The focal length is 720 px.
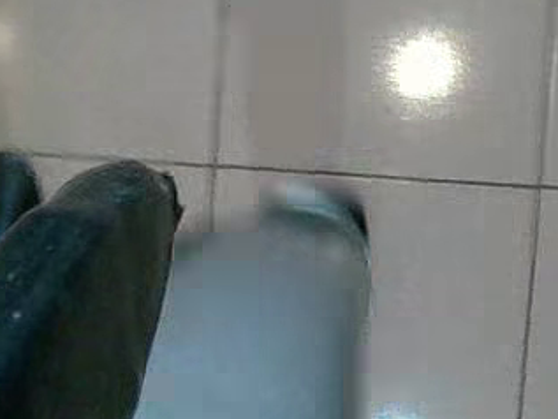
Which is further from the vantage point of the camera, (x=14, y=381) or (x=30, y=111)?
(x=30, y=111)

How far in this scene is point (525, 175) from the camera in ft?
2.045

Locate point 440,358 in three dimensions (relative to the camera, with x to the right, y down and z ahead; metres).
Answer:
(0.150, 0.137, 0.656)

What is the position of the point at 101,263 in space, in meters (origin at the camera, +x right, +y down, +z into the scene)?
(-0.018, 0.005, 0.077)

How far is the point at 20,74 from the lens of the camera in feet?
2.169

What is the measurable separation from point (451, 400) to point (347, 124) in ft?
0.894

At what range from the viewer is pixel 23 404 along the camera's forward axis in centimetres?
6.4

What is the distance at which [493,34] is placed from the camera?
0.612 metres

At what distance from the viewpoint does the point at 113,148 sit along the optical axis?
0.660m

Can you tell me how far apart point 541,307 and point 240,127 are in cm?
32.0

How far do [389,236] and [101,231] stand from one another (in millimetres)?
588

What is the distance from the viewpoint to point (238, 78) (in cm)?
64.1

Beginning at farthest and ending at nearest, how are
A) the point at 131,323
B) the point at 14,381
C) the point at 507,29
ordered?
1. the point at 507,29
2. the point at 131,323
3. the point at 14,381

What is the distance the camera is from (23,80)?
0.661 meters

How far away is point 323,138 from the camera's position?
640 millimetres

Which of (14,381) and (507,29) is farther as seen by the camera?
(507,29)

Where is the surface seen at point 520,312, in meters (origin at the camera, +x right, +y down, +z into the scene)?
(0.222, 0.095, 0.643)

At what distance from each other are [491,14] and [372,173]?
0.582 ft

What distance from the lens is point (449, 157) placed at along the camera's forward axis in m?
0.629

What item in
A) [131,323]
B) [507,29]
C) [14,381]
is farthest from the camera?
[507,29]

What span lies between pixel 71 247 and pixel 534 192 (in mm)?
608

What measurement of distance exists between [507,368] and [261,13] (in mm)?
393
